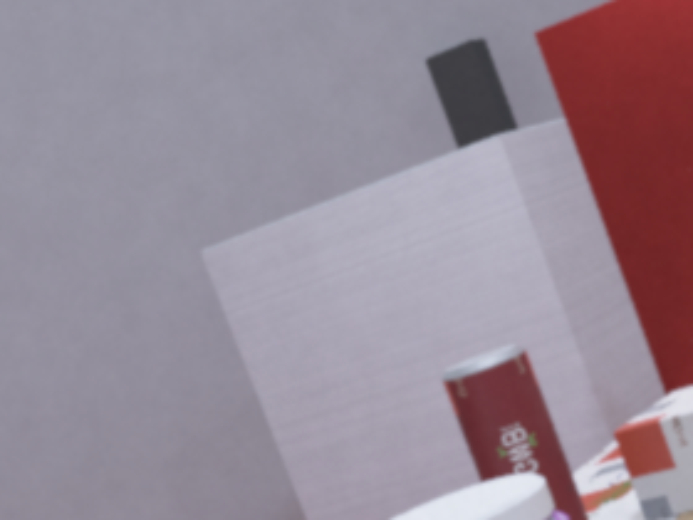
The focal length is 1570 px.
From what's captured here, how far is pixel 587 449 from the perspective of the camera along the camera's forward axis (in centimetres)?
200.3

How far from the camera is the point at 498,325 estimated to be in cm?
203.6

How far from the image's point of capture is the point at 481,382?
2.994 feet

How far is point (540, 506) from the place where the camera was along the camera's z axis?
60.4 centimetres

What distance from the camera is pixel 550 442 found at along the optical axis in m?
0.920

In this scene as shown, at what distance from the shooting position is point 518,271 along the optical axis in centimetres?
200.7

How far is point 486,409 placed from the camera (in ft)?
2.996
